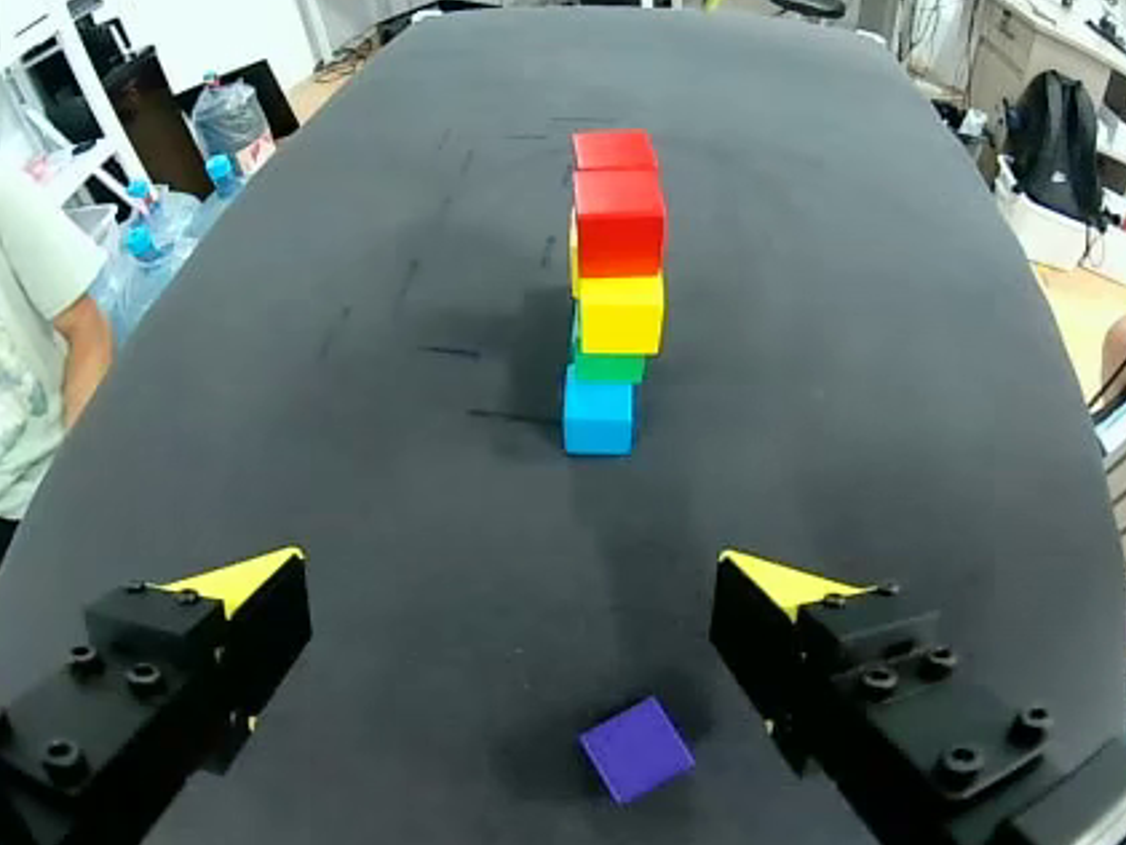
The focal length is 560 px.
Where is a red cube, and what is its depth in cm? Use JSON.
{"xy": [621, 207], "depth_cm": 18.9}
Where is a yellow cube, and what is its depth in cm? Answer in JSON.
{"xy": [621, 308], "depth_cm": 20.3}
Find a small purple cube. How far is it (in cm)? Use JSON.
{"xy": [637, 750], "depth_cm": 15.4}
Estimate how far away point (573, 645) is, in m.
0.21
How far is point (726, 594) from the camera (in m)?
0.10
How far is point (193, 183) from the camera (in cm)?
167.4
